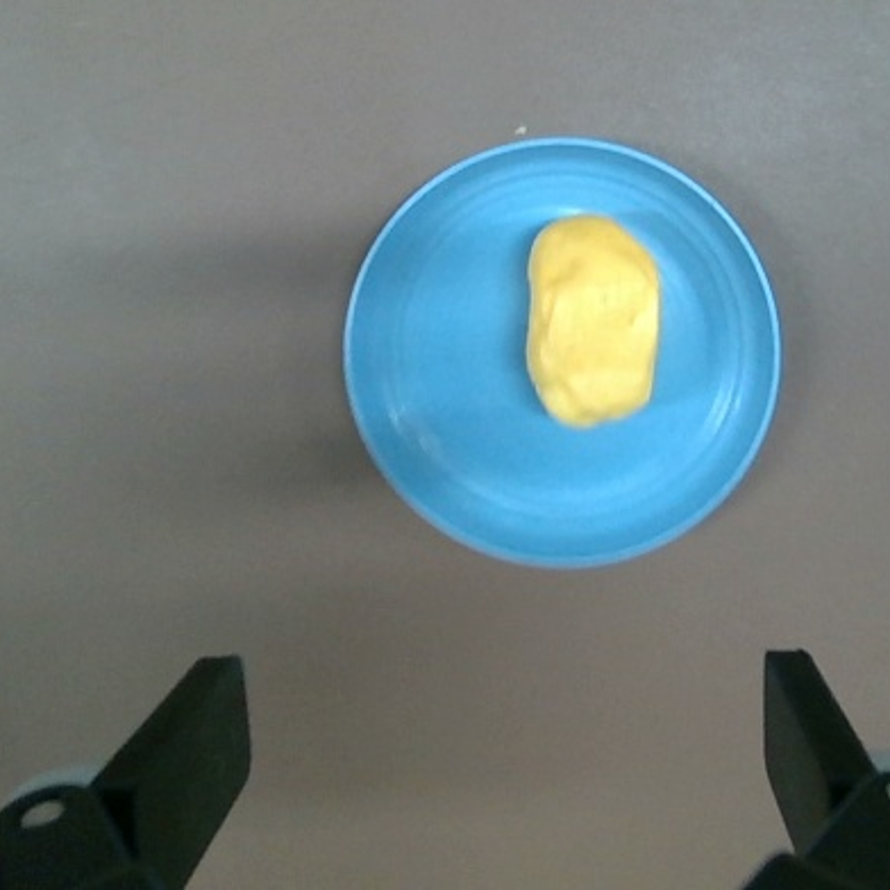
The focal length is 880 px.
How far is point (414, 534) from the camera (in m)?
0.44
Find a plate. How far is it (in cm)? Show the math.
Pixel: (530, 491)
Opposite edges: (343, 353), (779, 353)
Apparent size = 779 − 343 = 436 px
Physical size ≈ 19.9 cm
Depth = focal length × physical size / apparent size = 880 × 19.9 / 436 = 40.2 cm
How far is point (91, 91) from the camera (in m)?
0.41
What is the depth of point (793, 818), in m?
0.13
